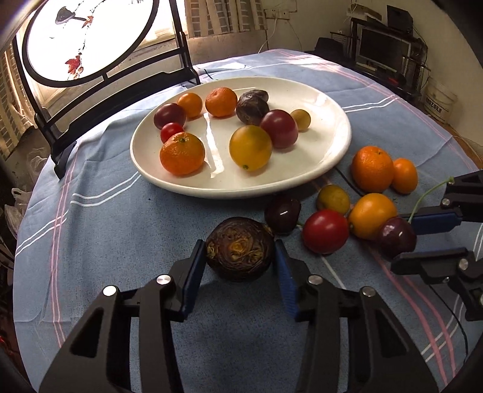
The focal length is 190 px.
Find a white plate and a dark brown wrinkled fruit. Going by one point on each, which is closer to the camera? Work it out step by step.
White plate: at (319, 147), depth ≈ 17.7 cm
Dark brown wrinkled fruit: at (240, 245), depth ≈ 10.7 cm
Comparison: 10.7 < 17.7
Closer to the camera: dark brown wrinkled fruit
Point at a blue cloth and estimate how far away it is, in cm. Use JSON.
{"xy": [118, 229], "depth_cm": 14.9}
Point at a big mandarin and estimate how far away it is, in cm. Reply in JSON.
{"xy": [181, 154], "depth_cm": 15.3}
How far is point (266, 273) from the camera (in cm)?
11.8
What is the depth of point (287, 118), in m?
0.158
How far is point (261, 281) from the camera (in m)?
0.115
